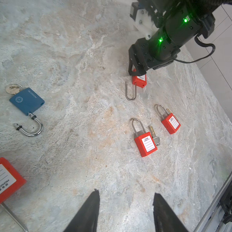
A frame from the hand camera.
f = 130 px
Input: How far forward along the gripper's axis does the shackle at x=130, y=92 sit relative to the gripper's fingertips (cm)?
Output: 30.0 cm
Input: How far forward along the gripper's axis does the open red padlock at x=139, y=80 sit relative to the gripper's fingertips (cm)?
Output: 32.1 cm
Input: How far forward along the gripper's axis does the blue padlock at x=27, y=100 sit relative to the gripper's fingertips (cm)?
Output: 15.8 cm
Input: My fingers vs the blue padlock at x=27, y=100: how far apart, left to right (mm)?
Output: left by 167 mm
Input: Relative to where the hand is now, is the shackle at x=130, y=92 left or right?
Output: right
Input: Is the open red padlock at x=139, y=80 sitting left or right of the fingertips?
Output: right
